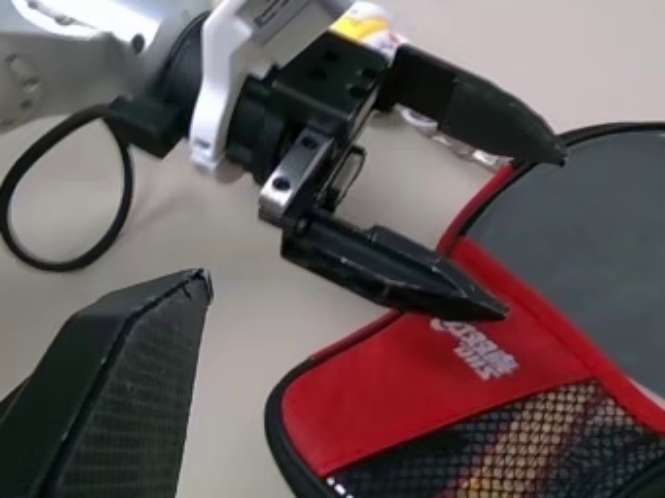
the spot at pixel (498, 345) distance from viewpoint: 11.5 in
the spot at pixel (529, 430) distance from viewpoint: 10.7 in
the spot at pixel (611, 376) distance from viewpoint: 11.3 in
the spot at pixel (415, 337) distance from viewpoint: 11.6 in
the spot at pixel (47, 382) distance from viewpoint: 2.9 in
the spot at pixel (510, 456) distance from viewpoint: 10.5 in
